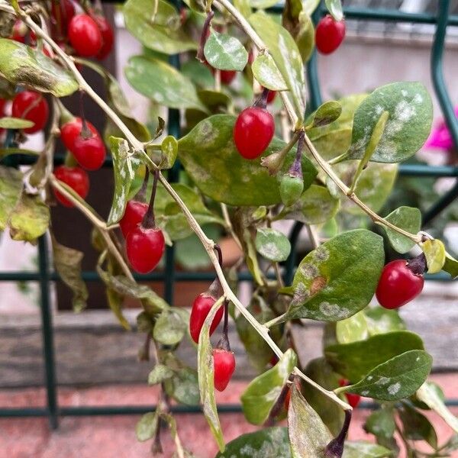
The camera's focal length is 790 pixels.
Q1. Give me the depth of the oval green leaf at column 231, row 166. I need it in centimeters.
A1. 23.7 cm

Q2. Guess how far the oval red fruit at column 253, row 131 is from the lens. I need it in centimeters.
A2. 21.5 cm

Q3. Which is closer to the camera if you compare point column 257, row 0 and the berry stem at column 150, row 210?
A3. the berry stem at column 150, row 210

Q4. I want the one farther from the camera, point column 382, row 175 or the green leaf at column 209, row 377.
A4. point column 382, row 175

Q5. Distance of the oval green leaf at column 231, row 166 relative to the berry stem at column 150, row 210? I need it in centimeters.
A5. 3.2 cm

